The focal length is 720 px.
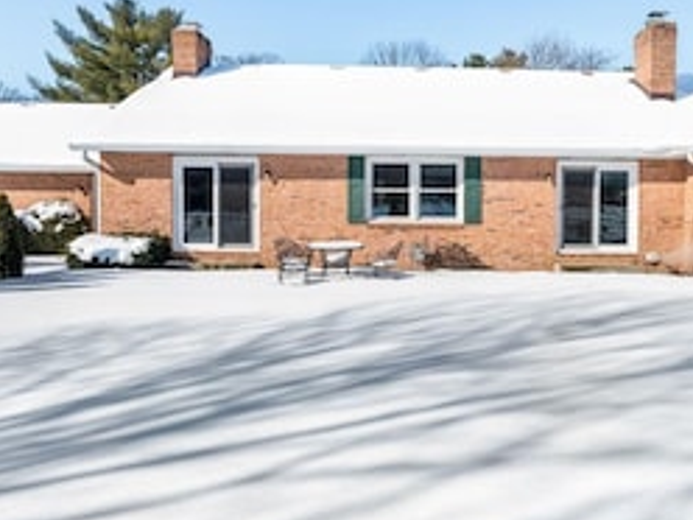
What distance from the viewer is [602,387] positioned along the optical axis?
238 inches

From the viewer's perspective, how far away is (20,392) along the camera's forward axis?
21.5 feet

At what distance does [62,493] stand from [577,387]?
3.95 m

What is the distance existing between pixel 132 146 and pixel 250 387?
1075cm

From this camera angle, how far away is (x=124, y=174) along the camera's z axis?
16.3m

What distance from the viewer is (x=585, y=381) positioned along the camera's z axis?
6.27 metres

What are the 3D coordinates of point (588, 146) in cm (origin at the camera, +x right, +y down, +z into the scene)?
(533, -247, 1505)

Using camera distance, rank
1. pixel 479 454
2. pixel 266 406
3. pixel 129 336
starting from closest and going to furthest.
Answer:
pixel 479 454 < pixel 266 406 < pixel 129 336

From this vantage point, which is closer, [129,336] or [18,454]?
[18,454]

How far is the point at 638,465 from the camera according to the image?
14.3ft

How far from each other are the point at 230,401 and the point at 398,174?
10507 mm

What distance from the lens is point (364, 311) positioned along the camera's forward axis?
1017cm

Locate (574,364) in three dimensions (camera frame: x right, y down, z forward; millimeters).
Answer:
(2259, 1013, 6890)

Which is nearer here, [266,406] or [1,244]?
[266,406]

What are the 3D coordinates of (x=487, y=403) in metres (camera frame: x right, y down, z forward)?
(1.16, 1.13, 5.72)

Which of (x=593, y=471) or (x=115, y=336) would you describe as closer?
(x=593, y=471)

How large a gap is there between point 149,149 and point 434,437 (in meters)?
12.5

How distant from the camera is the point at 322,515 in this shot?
13.0 feet

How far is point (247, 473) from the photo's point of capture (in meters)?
4.55

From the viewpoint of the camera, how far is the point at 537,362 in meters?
7.05

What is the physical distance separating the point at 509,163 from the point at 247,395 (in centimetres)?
1071

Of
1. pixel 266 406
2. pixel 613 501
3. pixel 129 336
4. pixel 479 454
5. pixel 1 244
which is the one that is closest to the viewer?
pixel 613 501

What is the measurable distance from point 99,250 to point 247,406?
10901 mm
